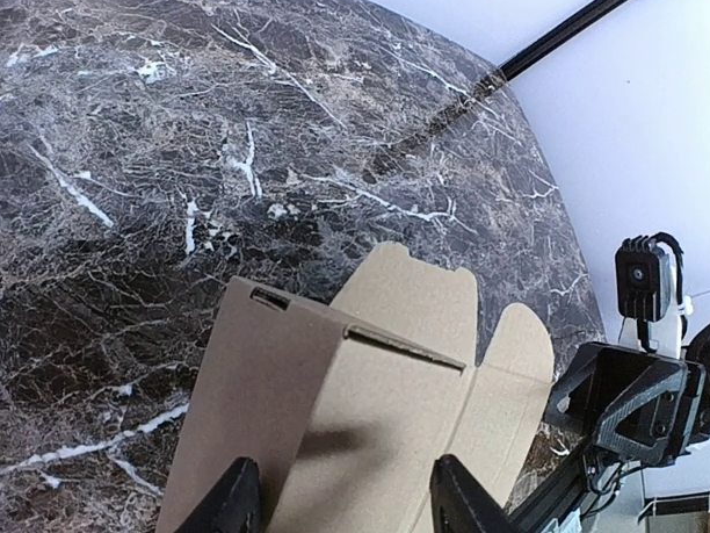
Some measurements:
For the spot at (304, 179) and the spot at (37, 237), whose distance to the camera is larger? spot at (304, 179)
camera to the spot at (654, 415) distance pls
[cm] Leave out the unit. 18.8
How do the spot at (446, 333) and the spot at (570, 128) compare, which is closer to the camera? spot at (446, 333)
